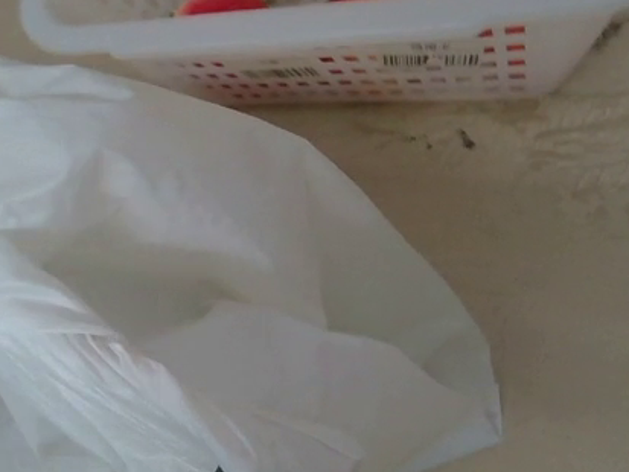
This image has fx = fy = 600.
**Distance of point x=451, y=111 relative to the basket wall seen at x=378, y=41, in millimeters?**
105

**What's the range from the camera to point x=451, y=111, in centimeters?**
30.2

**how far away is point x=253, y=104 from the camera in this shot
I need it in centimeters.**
33.3

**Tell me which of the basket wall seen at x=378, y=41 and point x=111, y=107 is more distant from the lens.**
basket wall seen at x=378, y=41

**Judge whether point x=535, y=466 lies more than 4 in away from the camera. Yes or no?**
Yes.

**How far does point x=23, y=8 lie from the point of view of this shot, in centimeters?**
26.4

